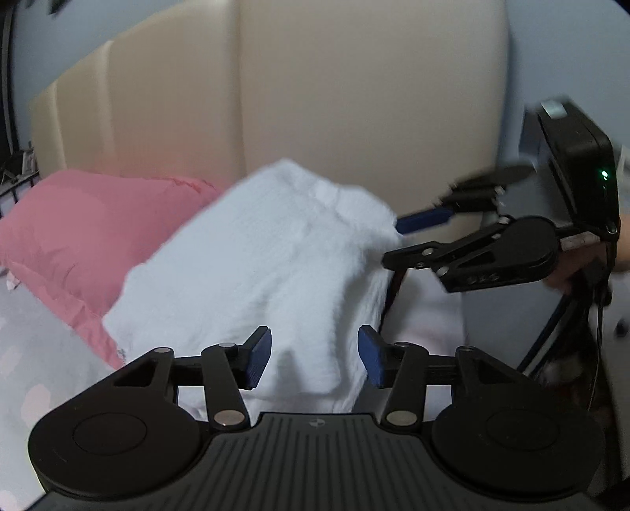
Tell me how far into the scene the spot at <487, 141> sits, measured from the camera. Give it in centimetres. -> 36.4 cm
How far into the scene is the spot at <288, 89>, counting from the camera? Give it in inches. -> 16.7 in
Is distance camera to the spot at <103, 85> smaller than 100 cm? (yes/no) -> yes
